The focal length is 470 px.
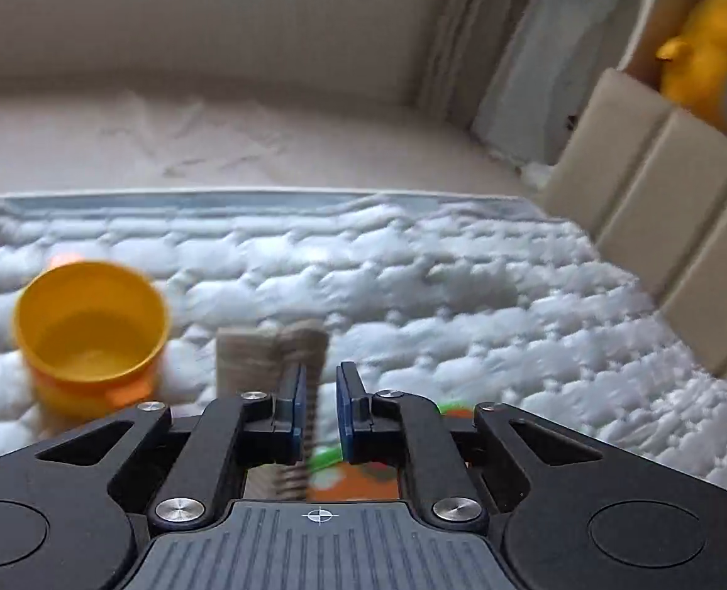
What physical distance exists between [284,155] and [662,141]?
0.757 metres

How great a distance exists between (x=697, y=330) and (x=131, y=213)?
876mm

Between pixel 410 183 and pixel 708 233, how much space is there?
2.143 ft

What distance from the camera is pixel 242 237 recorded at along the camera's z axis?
514 mm

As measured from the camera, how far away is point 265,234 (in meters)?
0.529

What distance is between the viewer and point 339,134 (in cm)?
113.8

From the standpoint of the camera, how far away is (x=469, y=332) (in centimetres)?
51.8

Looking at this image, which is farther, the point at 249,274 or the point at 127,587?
the point at 249,274

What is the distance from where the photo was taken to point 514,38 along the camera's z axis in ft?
4.416

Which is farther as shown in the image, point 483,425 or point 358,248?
point 358,248

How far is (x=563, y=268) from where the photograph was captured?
719 millimetres

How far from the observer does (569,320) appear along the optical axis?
59.3 cm

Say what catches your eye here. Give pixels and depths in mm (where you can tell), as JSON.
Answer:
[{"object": "pale quilted mattress", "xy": [442, 284], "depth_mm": 557}, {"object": "brown-and-cream striped knit sleeve", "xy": [271, 355]}]

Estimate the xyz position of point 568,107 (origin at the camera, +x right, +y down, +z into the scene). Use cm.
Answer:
(68.7, -59.6, 135.6)

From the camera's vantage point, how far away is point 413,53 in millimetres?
1412

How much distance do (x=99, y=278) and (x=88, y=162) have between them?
1.675 ft

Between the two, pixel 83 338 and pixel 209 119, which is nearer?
pixel 83 338

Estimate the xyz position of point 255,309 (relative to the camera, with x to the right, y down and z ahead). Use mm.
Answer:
(-102, 14, 439)
